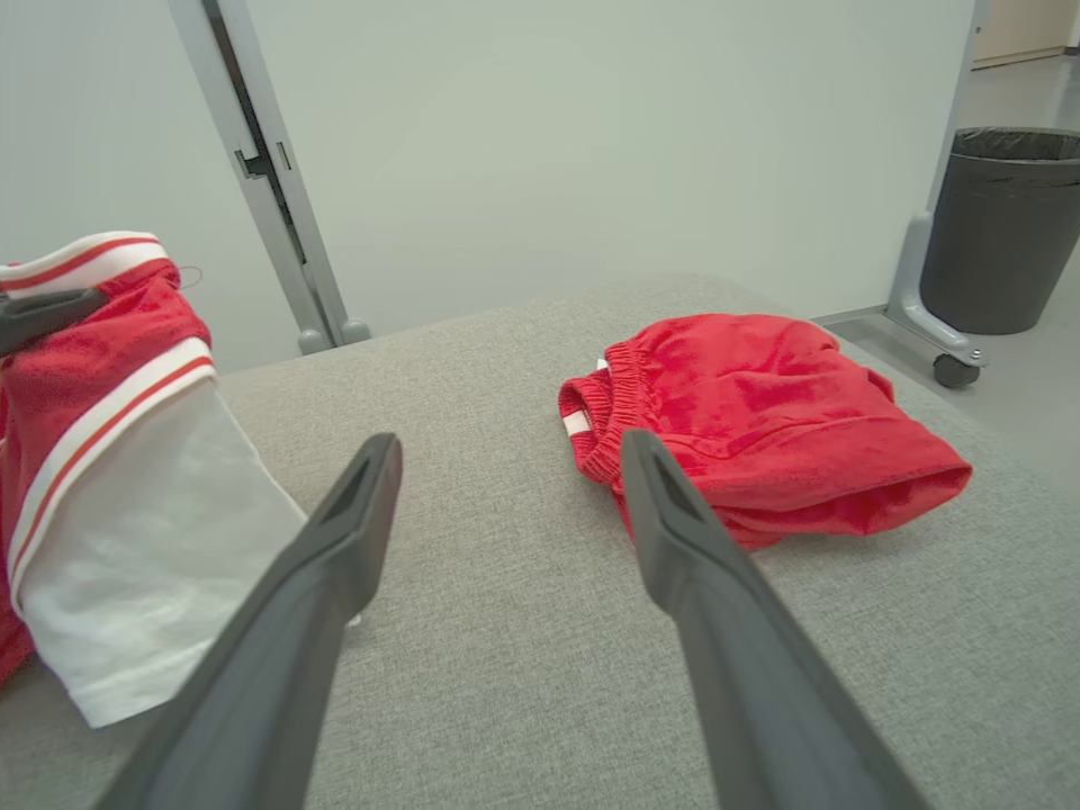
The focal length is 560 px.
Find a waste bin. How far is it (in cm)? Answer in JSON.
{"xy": [1020, 225], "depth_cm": 88.9}
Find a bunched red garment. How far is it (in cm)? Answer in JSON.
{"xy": [762, 429], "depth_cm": 26.1}
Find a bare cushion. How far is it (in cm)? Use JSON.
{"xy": [492, 676], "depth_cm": 23.8}
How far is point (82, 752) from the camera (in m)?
0.231
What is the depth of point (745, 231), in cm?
90.8
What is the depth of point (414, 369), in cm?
45.2
